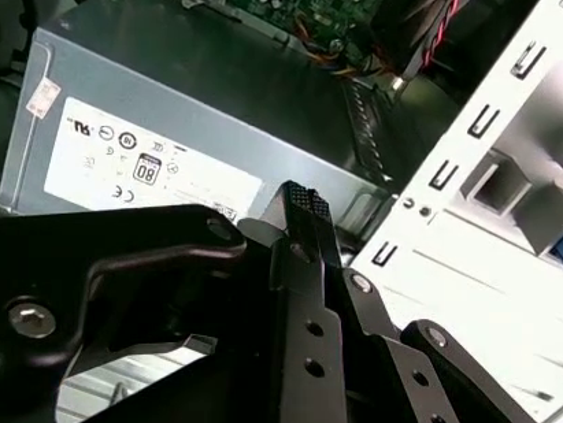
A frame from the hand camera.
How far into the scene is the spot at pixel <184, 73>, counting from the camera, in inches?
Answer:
8.4 inches
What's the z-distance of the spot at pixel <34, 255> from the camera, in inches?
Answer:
3.2 inches
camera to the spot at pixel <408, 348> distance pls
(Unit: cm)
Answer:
10.2 centimetres
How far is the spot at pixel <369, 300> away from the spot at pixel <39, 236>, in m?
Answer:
0.071 metres
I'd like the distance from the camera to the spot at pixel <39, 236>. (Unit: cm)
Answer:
8.5 centimetres
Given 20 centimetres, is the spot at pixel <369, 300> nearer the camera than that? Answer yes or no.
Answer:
Yes
